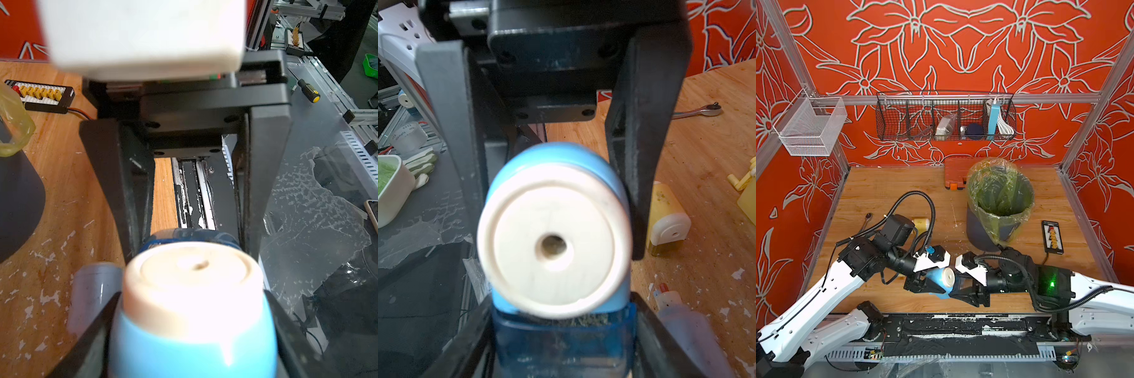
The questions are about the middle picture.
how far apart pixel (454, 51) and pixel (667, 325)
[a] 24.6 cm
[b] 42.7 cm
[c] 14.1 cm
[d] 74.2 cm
[a] 24.6 cm
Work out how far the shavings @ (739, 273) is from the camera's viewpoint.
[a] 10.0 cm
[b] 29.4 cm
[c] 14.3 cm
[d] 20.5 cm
[b] 29.4 cm
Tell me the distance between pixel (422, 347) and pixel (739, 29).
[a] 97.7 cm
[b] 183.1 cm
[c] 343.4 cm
[a] 97.7 cm
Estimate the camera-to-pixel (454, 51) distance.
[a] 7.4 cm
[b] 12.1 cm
[a] 7.4 cm
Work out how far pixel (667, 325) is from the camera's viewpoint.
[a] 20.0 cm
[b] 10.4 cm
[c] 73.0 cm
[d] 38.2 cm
[a] 20.0 cm
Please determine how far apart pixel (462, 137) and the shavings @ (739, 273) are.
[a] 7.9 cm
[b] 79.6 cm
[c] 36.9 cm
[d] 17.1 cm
[c] 36.9 cm
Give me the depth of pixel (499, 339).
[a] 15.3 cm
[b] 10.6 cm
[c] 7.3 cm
[c] 7.3 cm
